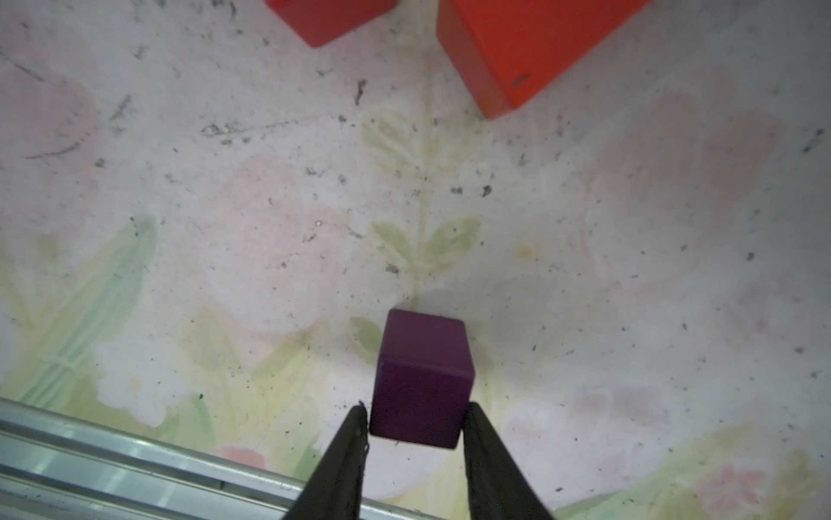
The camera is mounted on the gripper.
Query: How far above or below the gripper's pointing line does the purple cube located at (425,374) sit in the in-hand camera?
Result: Up: 2 cm
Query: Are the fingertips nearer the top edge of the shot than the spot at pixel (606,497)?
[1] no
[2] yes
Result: 2
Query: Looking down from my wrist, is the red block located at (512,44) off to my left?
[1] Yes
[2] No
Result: 2
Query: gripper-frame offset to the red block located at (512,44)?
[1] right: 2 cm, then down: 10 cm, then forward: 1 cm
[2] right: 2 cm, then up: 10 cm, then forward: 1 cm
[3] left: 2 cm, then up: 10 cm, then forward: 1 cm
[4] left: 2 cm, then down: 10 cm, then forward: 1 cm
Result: 2
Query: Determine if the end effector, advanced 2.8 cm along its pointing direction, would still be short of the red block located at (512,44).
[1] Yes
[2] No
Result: 2
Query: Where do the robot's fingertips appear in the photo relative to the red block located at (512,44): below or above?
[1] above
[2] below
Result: 2
